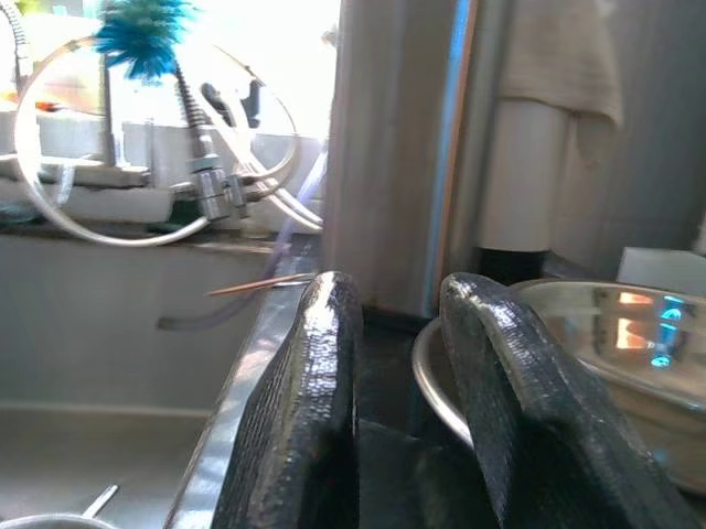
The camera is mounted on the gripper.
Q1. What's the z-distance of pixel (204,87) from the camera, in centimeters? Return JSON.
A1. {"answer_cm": 56.3}

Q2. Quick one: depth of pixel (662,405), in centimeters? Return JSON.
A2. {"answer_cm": 15.6}

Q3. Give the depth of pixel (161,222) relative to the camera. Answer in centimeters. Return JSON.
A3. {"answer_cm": 53.8}

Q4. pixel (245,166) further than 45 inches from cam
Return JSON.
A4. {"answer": false}

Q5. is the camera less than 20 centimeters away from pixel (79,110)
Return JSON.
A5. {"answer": false}

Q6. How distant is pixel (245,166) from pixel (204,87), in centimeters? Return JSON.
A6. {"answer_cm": 16.3}

